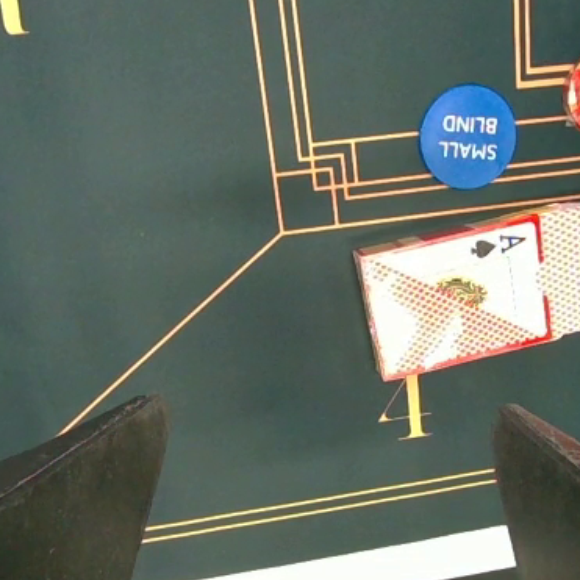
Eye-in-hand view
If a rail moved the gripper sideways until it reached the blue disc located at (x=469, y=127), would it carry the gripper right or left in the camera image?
right
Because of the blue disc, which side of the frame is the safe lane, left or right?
left
